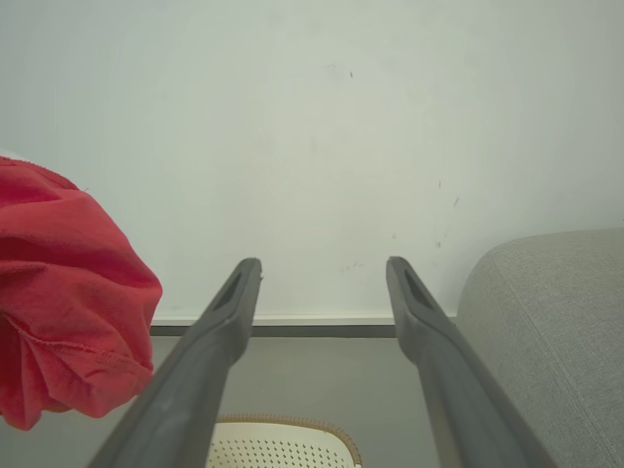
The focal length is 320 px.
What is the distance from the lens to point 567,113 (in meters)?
0.505

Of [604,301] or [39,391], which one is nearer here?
[39,391]

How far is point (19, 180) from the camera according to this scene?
176mm

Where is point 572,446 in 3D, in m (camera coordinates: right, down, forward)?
(0.213, 0.174, 0.228)

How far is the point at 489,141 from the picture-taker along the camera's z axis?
0.552 meters

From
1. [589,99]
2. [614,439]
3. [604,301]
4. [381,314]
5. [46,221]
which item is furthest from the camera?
[381,314]

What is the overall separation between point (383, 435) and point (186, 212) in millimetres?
620

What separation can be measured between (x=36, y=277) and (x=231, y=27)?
546 millimetres

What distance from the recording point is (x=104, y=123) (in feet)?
2.315

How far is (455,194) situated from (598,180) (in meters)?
0.249

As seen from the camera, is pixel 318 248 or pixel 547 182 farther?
pixel 318 248

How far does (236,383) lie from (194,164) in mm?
500

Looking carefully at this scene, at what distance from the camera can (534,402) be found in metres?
0.283

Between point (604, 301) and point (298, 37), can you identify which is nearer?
point (604, 301)

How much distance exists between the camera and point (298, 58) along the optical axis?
56.8cm

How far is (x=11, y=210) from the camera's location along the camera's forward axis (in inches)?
6.51

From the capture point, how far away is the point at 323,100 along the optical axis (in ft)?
1.926

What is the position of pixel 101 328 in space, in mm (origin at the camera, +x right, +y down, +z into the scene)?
(-123, 55, 192)

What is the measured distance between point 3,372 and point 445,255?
2.168 feet

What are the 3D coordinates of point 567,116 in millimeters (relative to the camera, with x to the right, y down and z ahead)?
(427, -199, 507)

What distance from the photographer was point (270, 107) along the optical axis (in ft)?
2.012

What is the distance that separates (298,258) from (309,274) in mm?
49

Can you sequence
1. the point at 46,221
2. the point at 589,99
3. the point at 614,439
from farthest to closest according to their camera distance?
the point at 589,99
the point at 614,439
the point at 46,221
